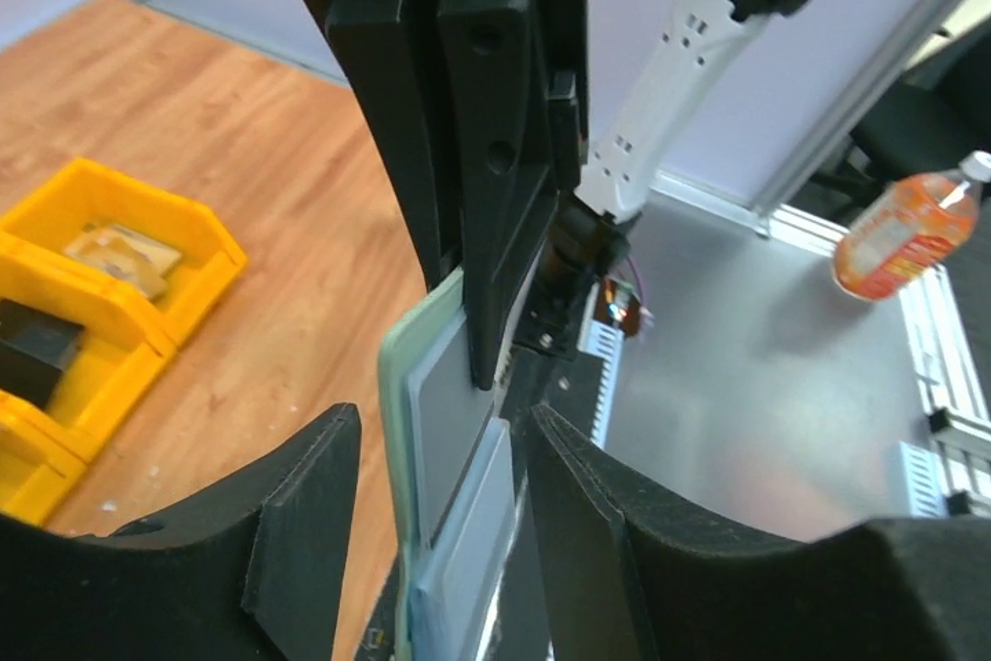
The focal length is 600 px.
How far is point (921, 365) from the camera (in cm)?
74.4
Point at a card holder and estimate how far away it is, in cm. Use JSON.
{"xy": [452, 415], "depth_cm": 17.9}
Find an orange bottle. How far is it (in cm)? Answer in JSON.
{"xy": [911, 222], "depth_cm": 69.5}
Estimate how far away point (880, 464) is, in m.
0.64
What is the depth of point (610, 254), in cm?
58.8
